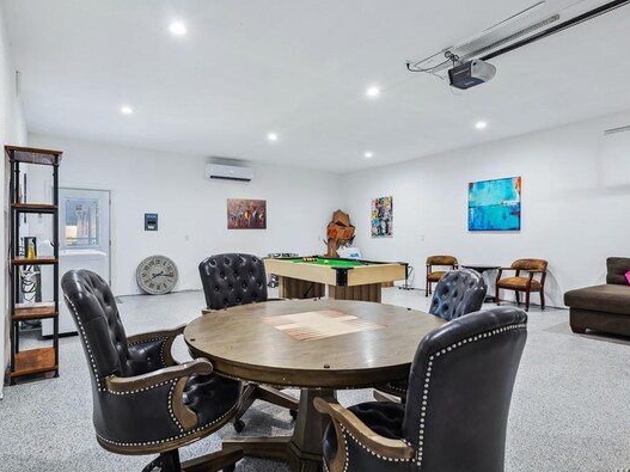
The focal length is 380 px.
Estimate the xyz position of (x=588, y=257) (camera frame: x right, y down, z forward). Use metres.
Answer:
(4.10, 0.32, 5.88)

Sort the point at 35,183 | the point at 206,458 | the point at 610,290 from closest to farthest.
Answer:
the point at 206,458 → the point at 610,290 → the point at 35,183

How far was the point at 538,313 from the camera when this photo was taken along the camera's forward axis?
585 cm

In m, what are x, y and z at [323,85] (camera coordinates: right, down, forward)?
(0.09, -1.72, 4.35)

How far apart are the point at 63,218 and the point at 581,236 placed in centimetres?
863

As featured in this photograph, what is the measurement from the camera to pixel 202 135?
6.49m

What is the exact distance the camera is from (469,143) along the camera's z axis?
7251mm

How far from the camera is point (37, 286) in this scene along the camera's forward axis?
4.54 metres

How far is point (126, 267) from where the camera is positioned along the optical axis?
7.23m

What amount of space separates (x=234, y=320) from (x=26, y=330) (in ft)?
12.5

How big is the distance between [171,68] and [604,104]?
5405 mm

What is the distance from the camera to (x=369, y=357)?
4.86 feet

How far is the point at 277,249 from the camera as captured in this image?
9.26 meters

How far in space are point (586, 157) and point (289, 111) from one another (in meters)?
4.50

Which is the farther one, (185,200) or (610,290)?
(185,200)

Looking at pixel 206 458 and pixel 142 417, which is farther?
pixel 206 458

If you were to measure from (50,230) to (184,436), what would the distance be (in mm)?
6420

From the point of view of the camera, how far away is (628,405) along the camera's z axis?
279cm

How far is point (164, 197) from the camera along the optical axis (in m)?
7.69

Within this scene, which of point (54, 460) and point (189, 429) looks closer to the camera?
point (189, 429)

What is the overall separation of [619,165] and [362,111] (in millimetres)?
3729

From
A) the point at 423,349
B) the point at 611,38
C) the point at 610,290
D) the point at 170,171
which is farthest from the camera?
the point at 170,171

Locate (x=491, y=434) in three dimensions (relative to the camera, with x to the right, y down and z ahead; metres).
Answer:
(0.53, 0.60, 1.18)
